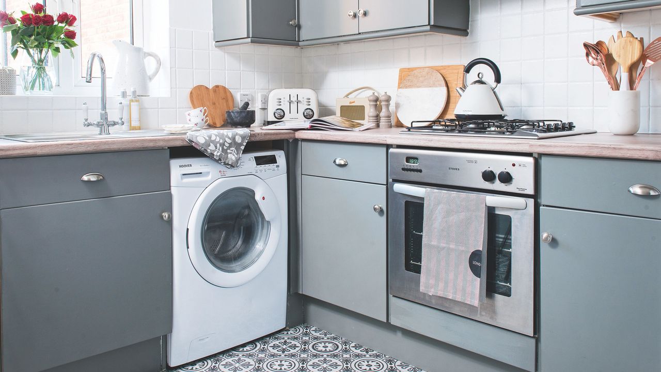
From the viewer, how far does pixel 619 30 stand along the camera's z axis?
2.19 metres

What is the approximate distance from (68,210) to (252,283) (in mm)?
871

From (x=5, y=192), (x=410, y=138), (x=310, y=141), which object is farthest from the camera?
(x=310, y=141)

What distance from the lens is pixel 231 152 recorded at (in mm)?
2303

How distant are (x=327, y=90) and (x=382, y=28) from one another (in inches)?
31.2

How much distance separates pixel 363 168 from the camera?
234 cm

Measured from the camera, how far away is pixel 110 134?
8.12 ft

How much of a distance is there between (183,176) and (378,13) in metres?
1.20

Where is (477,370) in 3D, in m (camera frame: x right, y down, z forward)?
(0.56, 0.70, 2.11)

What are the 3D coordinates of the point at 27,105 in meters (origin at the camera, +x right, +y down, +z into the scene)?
(-1.33, -0.35, 2.44)

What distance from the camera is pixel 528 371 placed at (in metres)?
1.92

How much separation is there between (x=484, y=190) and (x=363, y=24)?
3.87 ft

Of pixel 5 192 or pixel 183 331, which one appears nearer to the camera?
pixel 5 192

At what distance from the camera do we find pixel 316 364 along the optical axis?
7.67ft

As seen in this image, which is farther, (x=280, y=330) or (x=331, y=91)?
(x=331, y=91)

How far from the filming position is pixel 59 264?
1916mm

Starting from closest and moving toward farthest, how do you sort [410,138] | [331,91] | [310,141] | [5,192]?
1. [5,192]
2. [410,138]
3. [310,141]
4. [331,91]

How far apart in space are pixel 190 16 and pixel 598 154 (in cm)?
222

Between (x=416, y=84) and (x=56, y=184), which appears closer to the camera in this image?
(x=56, y=184)

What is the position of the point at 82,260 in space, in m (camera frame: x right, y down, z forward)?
(-0.87, 0.26, 1.97)

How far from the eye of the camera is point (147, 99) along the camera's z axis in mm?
2830

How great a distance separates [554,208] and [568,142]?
0.21 metres

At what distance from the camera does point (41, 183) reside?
1856 mm
